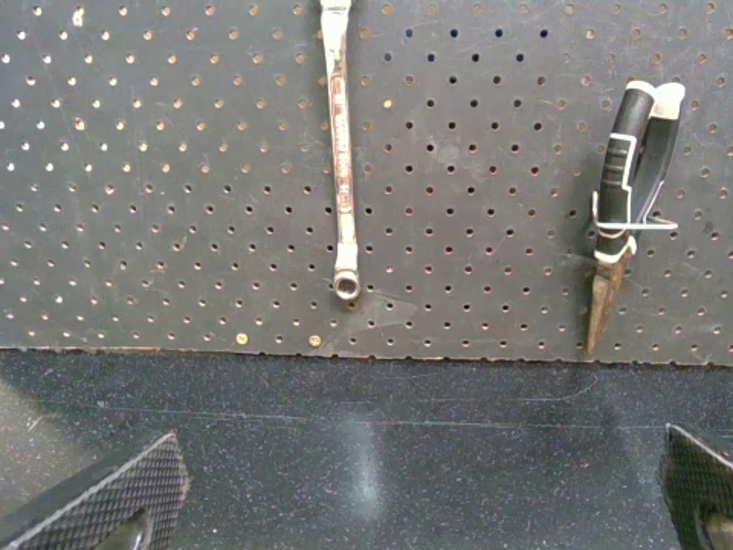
Question: left or right of the gripper, the chrome wrench?
Answer: left

Question: For the hand to aim right at the chrome wrench, up or down according to its camera?
Answer: up

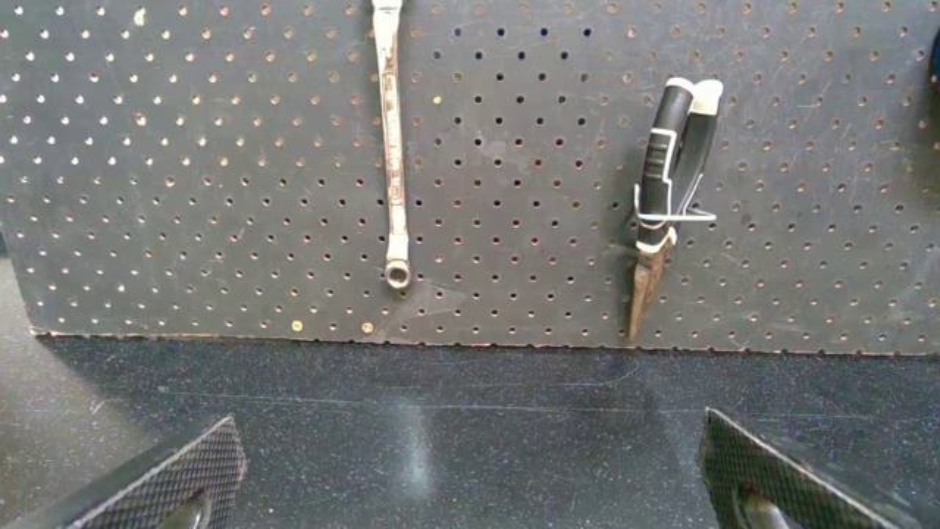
Question: left or right of the gripper, the pegboard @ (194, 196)?
Answer: left

Question: For the hand to aim right at the wrench, up or down according to its camera?
Answer: up

